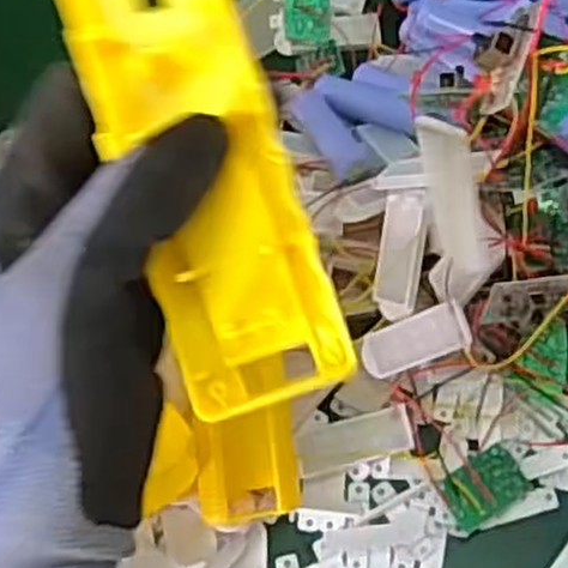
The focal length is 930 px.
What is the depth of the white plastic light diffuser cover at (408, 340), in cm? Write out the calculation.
Edge pixels: (361, 362), (467, 321)
Real size ≈ 4.9 cm
Size in the image = √((467 − 361)² + (362 − 321)²) = 114 px
Distance from the camera = focal length × real size / size in the image = 930 × 4.9 / 114 = 40.0 cm
